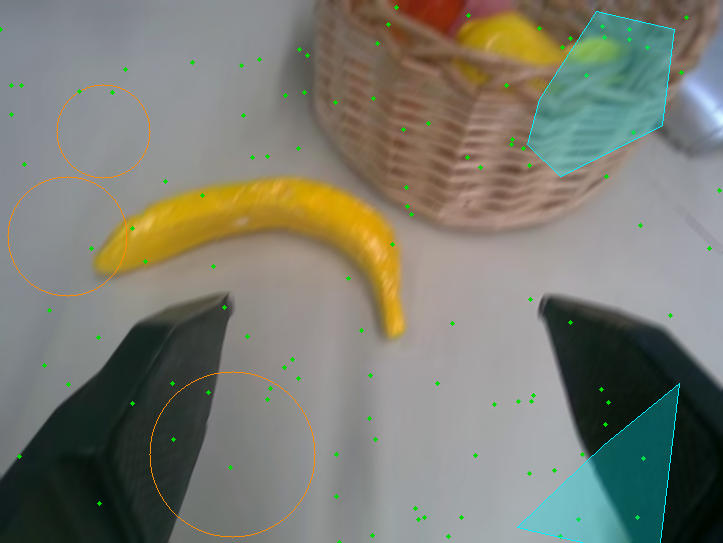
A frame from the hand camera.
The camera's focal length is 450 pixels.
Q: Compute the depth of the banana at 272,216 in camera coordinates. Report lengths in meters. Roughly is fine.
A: 0.23
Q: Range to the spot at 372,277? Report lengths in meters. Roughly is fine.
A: 0.22
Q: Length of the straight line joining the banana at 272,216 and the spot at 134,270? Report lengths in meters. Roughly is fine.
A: 0.08
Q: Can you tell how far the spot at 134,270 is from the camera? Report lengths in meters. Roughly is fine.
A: 0.24
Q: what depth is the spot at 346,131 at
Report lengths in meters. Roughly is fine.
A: 0.27
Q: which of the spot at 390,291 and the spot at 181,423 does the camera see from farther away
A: spot at 390,291
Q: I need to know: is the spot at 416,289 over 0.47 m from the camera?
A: no
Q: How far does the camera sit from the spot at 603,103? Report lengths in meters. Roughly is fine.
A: 0.19
